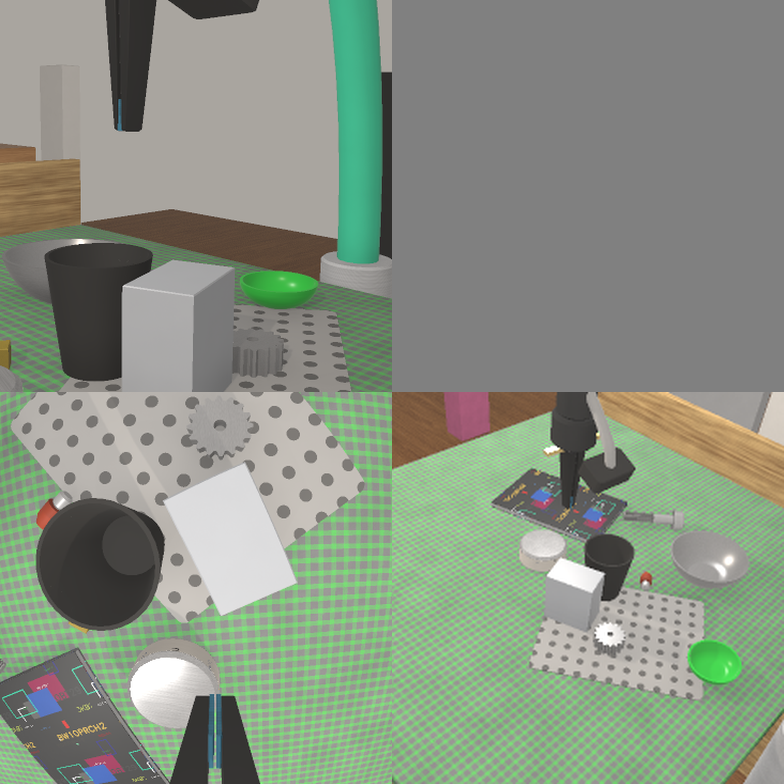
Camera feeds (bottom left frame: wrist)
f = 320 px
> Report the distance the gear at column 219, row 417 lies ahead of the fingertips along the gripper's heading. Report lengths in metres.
0.165 metres
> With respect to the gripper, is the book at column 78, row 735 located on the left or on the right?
left
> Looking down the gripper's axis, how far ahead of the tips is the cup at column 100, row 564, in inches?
6.8 inches
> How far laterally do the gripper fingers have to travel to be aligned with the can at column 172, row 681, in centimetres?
3.9 centimetres left
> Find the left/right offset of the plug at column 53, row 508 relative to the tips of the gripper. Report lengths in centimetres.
13.5 centimetres left
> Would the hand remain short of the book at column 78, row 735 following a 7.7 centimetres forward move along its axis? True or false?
true
